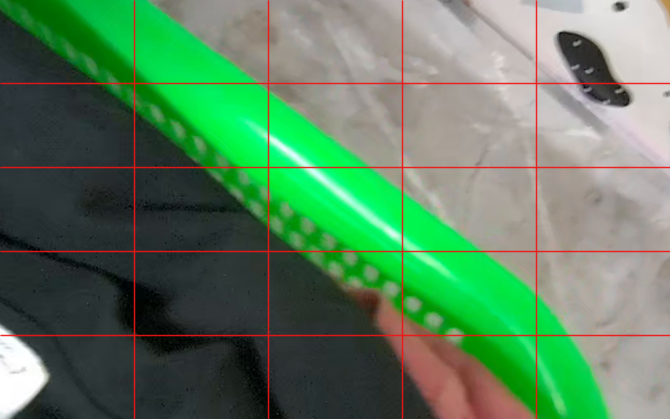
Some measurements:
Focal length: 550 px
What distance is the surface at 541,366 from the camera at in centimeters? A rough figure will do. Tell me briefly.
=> About 13 cm.
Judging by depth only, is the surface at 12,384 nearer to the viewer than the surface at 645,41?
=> Yes
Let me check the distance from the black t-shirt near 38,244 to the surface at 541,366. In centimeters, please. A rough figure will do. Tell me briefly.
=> Just about 13 cm.
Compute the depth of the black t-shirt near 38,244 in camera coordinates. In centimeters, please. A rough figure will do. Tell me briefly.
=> About 16 cm from the camera.
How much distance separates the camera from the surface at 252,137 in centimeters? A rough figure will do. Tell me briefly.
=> Close to 16 cm.
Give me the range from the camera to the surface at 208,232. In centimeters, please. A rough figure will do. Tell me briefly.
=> I'd estimate 14 cm.
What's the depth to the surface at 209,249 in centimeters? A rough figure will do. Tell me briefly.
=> It's about 14 cm away.
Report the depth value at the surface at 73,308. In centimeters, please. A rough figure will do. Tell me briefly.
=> That's 16 cm.
